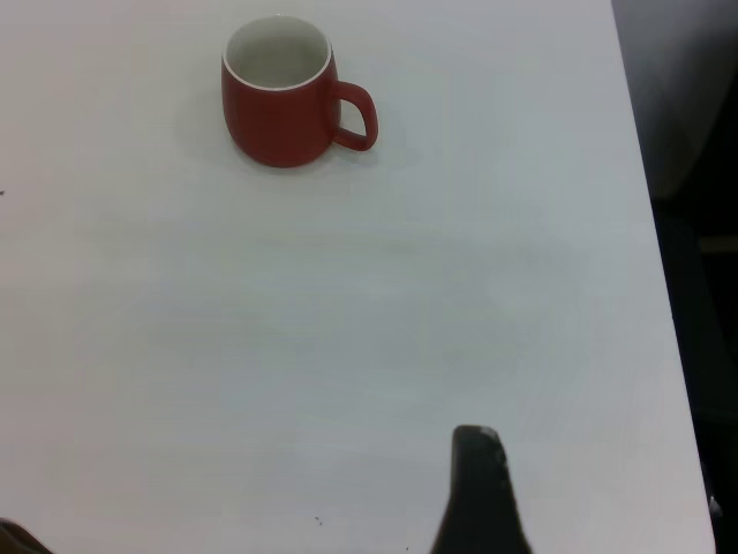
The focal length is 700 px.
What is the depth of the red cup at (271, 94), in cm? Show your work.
True span ≈ 9.3 cm
Endpoints: (223, 106), (338, 79)
Apparent span = sqrt((338 - 223)^2 + (106 - 79)^2) = 118 px
Distance = focal length * true span / apparent span = 700 * 9.3 / 118 = 55.2 cm
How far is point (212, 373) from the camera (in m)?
0.498
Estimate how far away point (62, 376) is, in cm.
49.3
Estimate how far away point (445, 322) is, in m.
0.523
